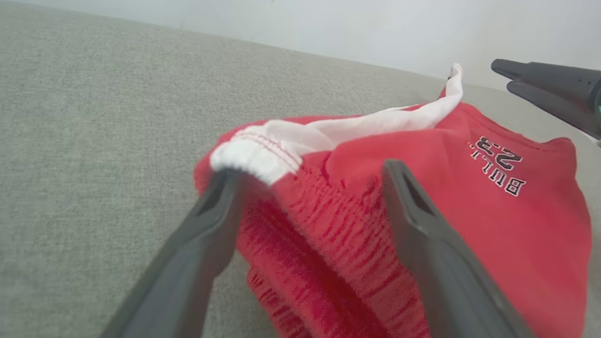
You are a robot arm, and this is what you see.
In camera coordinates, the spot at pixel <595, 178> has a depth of forty-two centimetres.
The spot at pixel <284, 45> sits fifty-four centimetres from the camera.
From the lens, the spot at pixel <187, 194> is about sixteen centimetres away.
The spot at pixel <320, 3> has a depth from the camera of fifty-one centimetres.
